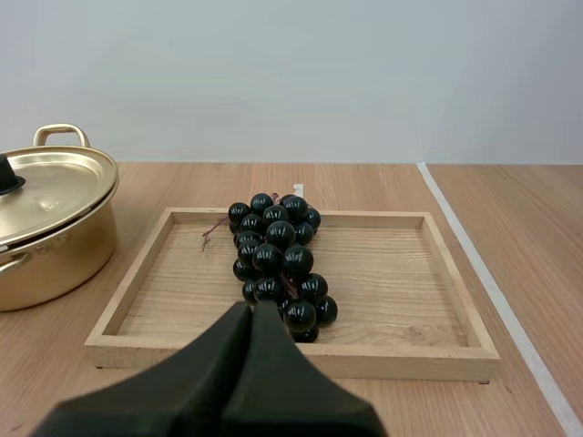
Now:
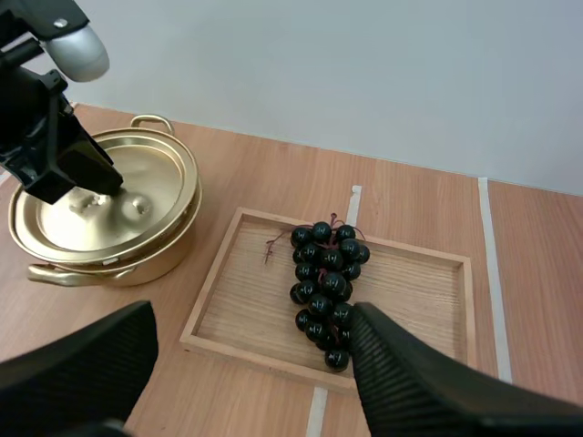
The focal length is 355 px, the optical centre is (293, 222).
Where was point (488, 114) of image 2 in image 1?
[406, 90]
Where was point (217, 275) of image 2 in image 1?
[140, 270]
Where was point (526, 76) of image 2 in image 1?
[427, 45]
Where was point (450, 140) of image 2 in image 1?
[379, 127]
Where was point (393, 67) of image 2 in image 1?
[308, 57]
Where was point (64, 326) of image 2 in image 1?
out of view
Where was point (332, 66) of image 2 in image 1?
[250, 67]
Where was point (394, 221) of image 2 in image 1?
[343, 205]
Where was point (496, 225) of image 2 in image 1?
[446, 194]
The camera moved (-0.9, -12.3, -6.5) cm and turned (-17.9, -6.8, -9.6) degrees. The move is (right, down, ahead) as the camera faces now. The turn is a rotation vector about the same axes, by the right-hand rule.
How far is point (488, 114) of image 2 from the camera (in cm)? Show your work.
Match in image 1: (406, 90)
Lens distortion: small
Corrected for the turn = (406, 90) rotated by (17.9, 6.8, 9.6) degrees = (518, -38)
Disparity in y = -38 − 114 = -152 px
Pixels from centre = -38 − 222 = -260 px
Depth = (focal length × move down − pixels from centre × move ahead) ÷ disparity = (355 × (-12.3) − (-260) × (-6.5)) ÷ (-152) = (-4366.5 − 1690) ÷ (-152) = -6056.5 ÷ (-152) = 39.8 cm
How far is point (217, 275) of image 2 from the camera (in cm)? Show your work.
Match in image 1: (140, 270)
Lens distortion: small
Corrected for the turn = (140, 270) rotated by (17.9, 6.8, 9.6) degrees = (189, 137)
Disparity in y = 137 − 275 = -138 px
Pixels from centre = 137 − 222 = -85 px
Depth = (focal length × move down − pixels from centre × move ahead) ÷ disparity = (355 × (-12.3) − (-85) × (-6.5)) ÷ (-138) = (-4366.5 − 552.5) ÷ (-138) = -4919 ÷ (-138) = 35.6 cm
